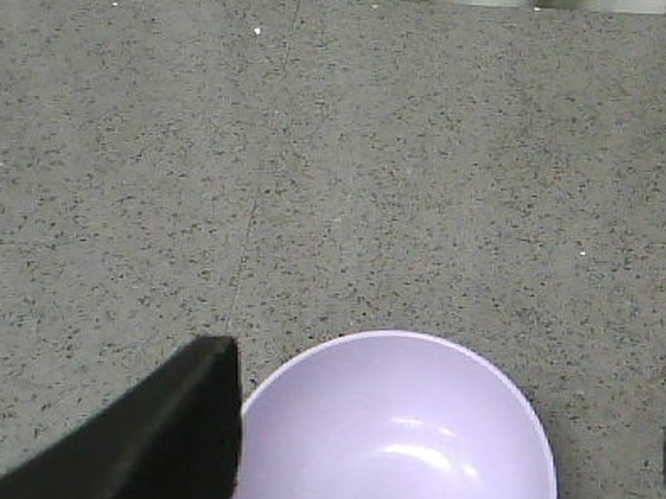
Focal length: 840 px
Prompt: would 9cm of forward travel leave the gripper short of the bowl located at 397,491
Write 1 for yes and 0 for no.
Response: 1

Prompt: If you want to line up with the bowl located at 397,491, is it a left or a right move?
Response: left

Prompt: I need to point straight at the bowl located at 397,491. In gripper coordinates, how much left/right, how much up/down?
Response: left by 2.5cm, then down by 18.6cm

